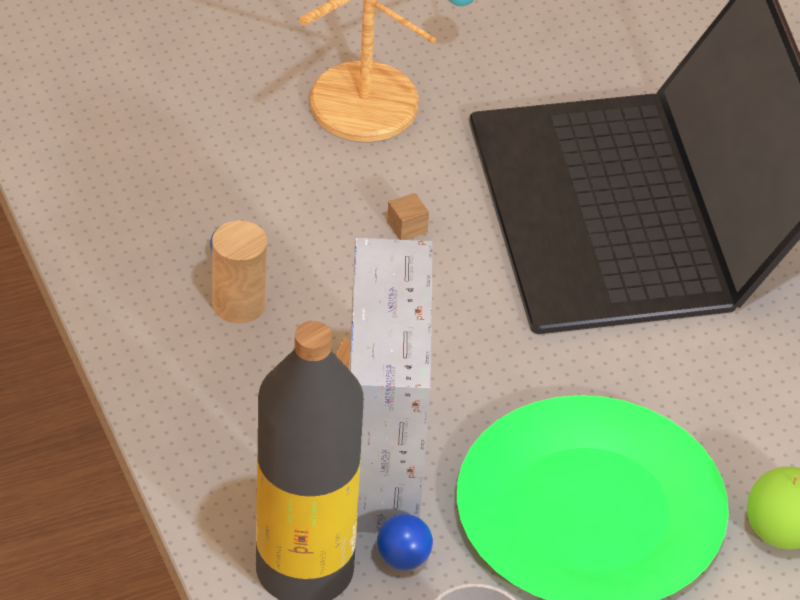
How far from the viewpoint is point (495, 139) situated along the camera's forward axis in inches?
115.59

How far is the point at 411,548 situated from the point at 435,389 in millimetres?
226

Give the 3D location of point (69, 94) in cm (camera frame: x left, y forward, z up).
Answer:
(34.0, 296.9, 21.2)

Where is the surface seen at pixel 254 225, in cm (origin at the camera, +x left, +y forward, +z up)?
(13.8, 273.2, 7.1)

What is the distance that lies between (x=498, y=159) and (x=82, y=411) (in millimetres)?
788

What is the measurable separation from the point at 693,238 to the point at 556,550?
0.414m

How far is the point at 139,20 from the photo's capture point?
3050mm

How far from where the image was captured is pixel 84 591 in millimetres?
3296

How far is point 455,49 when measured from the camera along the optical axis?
9.980 ft

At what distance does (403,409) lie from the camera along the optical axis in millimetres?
2476

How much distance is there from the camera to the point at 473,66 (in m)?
3.026

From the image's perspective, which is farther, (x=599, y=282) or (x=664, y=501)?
(x=599, y=282)

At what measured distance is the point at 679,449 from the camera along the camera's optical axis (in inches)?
105.04

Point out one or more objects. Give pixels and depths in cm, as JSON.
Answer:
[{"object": "bottle", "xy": [308, 471], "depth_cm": 240.6}, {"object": "ball", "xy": [404, 542], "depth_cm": 254.1}]

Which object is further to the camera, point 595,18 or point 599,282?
point 595,18

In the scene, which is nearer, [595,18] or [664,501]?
[664,501]

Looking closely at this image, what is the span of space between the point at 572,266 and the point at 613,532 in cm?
32.2

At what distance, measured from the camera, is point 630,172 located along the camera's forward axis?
291.2 centimetres
